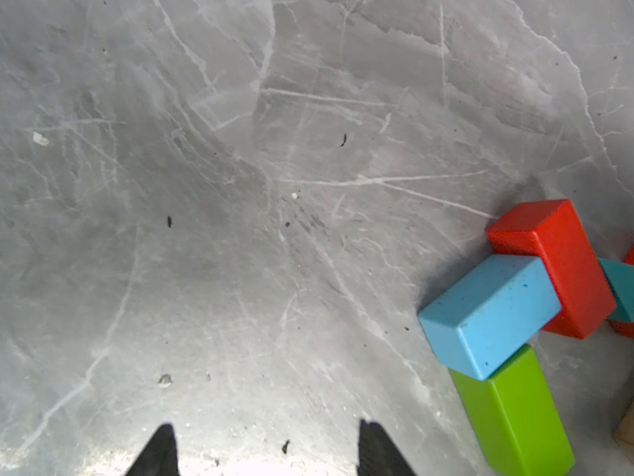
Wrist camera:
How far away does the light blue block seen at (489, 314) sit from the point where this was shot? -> 18.9 cm
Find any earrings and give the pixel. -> I don't see any earrings in this image.
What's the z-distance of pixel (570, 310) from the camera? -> 20.6 cm
